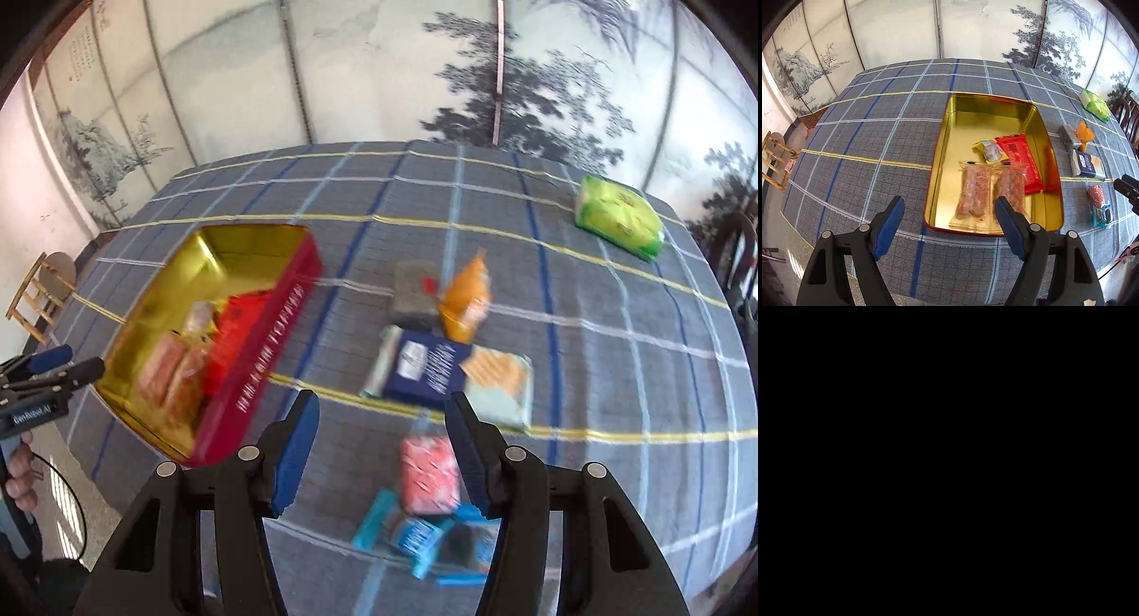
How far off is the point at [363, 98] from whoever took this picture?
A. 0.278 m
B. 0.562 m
B
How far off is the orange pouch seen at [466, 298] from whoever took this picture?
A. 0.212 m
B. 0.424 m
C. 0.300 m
A
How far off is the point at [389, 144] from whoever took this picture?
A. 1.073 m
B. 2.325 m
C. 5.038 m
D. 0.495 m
D
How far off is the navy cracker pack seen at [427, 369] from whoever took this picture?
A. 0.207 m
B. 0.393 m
A
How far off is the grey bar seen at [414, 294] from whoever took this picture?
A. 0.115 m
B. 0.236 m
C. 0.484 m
B
